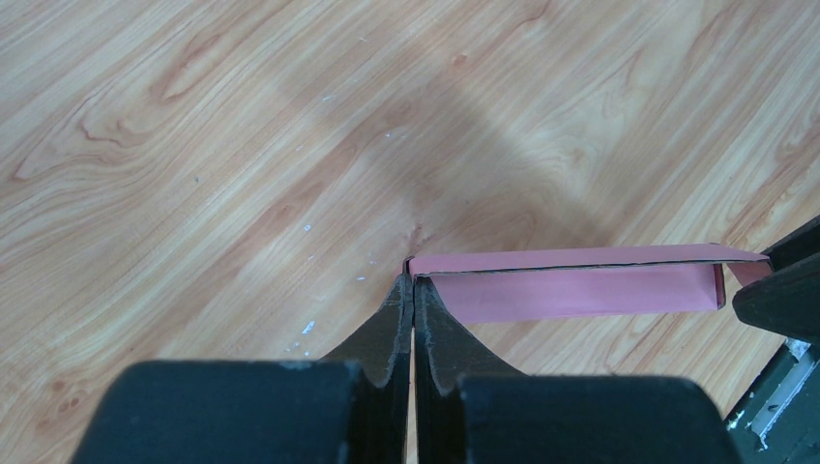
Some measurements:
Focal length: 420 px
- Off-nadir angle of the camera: 8 degrees
